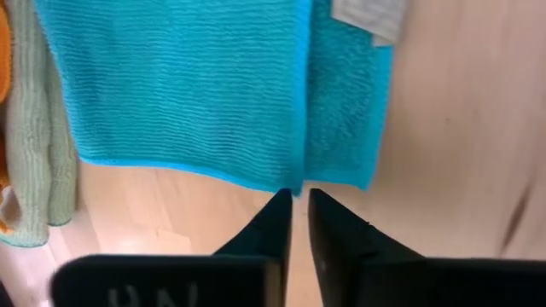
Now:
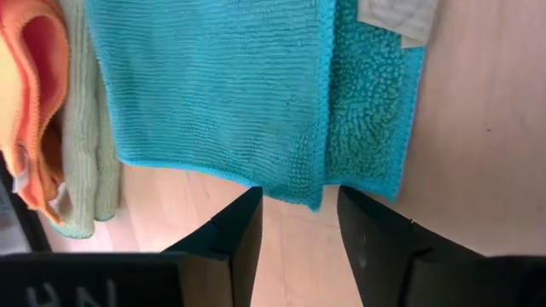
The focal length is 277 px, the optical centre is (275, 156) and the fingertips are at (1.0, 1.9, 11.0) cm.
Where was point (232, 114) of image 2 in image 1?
[205, 108]
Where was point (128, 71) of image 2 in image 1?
[87, 62]
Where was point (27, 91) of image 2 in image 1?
out of view
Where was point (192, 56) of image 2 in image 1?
[160, 48]
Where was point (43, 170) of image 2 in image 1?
out of view
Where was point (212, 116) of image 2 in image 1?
[184, 110]
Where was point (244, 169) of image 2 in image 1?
[220, 163]
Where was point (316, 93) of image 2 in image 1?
[294, 87]
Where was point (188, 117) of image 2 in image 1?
[158, 112]
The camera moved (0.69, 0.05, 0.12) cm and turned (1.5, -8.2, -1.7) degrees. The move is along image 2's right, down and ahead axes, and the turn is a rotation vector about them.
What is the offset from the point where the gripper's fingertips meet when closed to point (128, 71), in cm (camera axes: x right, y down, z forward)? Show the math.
Same point in image 1: (87, 62)
Lens distortion: small
Corrected for the turn = (87, 62) rotated by (-1.5, 8.2, 1.7) degrees = (144, 73)
Disparity in x = 144 - 128 = 16 px
Pixels from centre = 144 - 275 = -131 px
Depth = (focal length * move right - pixels from centre * move ahead) / disparity = (277 * 0.69 - (-131) * 0.12) / 16 = (191.13 - (-15.72)) / 16 = 206.85 / 16 = 12.9 cm
Right of the camera = (x - centre x) * depth / focal length = (128 - 275) * 12.9 / 277 = -6.8 cm
Down from the camera = (y - centre y) * depth / focal length = (71 - 156) * 12.9 / 277 = -4.0 cm
Offset = (right, down, depth) - fingertips = (-6.8, -4.0, 12.9) - (1.0, 1.9, 11.0) = (-7.8, -5.9, 1.9) cm
Between the fingers? no
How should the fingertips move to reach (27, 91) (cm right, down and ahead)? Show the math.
Same point in image 1: out of view, so can't triangulate
Estimated depth: about 14.2 cm
Right of the camera: about -12.9 cm
Down from the camera: about -3.4 cm
Offset = (right, down, depth) - fingertips = (-12.9, -3.4, 14.2) - (1.0, 1.9, 11.0) = (-13.9, -5.3, 3.2) cm
Between the fingers? no
